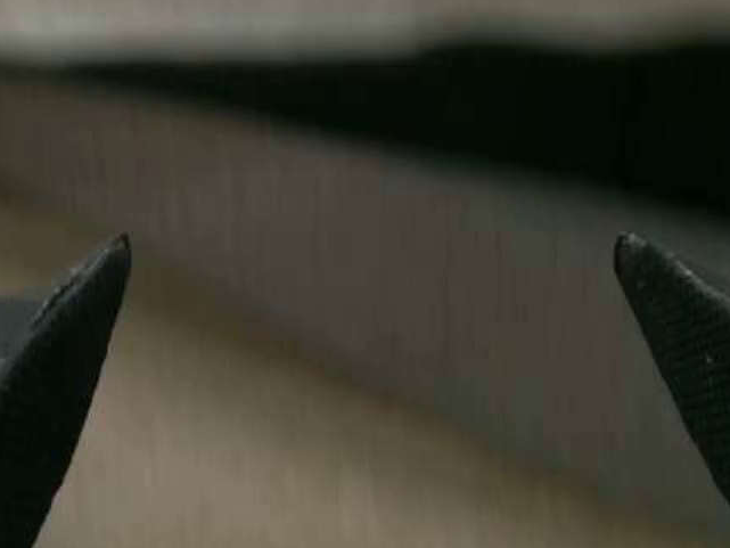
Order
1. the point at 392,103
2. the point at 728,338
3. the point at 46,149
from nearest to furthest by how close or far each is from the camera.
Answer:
1. the point at 728,338
2. the point at 392,103
3. the point at 46,149

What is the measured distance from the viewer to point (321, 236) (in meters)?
0.46

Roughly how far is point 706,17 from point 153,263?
0.48 m

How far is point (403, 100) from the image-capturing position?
375 millimetres

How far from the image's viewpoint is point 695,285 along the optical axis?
101 mm

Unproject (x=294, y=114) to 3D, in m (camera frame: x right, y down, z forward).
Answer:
(-0.055, -0.093, 0.425)

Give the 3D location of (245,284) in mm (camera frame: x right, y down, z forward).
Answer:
(-112, 7, 515)

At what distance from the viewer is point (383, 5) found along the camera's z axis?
0.31 m

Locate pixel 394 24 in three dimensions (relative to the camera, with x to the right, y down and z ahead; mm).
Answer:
(17, -107, 317)

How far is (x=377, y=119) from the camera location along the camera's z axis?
0.39 metres

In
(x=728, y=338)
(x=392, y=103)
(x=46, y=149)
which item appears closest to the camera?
(x=728, y=338)

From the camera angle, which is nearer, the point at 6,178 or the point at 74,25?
the point at 74,25

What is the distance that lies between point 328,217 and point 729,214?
267 millimetres

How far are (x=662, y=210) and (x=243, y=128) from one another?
1.004 ft

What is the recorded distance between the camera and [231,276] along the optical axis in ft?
1.71

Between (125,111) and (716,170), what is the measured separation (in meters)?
0.46

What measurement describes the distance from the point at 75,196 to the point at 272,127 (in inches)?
11.34

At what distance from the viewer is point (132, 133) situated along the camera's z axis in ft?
1.70

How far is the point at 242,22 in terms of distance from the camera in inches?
13.69

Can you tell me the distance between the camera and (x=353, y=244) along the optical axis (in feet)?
1.49

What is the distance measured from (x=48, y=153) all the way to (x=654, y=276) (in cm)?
62.7

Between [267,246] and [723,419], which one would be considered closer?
[723,419]
